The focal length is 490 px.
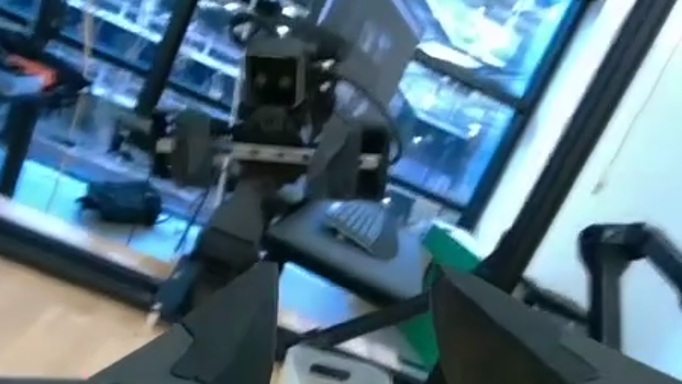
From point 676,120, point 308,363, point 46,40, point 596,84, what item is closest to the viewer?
point 308,363

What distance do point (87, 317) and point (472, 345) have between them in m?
0.611

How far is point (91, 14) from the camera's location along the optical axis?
123.83 inches

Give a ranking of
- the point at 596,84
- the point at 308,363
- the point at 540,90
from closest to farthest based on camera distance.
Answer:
1. the point at 308,363
2. the point at 596,84
3. the point at 540,90

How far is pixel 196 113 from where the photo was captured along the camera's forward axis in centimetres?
37.4

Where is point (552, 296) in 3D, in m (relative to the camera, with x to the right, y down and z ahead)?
(1.391, 0.692, 3.307)

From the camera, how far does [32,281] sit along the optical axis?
592 millimetres

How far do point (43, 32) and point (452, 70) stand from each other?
275.4cm

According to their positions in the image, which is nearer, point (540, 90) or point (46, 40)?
point (46, 40)

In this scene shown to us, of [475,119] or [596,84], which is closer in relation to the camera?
[596,84]

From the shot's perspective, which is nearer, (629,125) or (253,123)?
(253,123)

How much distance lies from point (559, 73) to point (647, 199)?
1.027m

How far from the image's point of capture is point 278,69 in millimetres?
380

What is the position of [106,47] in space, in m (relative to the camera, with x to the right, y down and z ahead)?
(-1.576, -0.969, 3.206)

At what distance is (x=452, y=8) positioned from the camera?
340.4 centimetres

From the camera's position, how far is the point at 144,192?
118.95 inches

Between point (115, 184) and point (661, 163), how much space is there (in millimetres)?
3205

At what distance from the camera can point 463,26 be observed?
3436mm

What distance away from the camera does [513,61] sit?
3516 mm

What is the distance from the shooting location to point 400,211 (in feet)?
11.959

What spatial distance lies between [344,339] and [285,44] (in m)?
0.440

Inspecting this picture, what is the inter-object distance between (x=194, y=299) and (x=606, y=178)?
285.6cm

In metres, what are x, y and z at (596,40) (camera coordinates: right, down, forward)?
(1.614, -0.961, 3.212)
